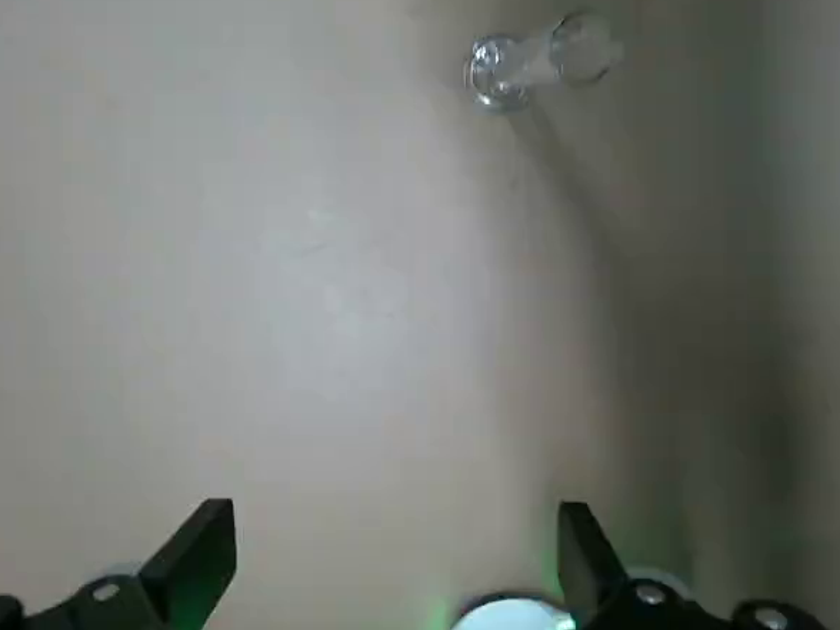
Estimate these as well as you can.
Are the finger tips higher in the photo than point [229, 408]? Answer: no
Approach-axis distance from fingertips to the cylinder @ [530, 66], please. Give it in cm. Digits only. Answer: 34.0
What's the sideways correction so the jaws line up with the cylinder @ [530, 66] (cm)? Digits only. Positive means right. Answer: 8.7
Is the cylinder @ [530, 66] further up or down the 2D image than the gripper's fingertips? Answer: up
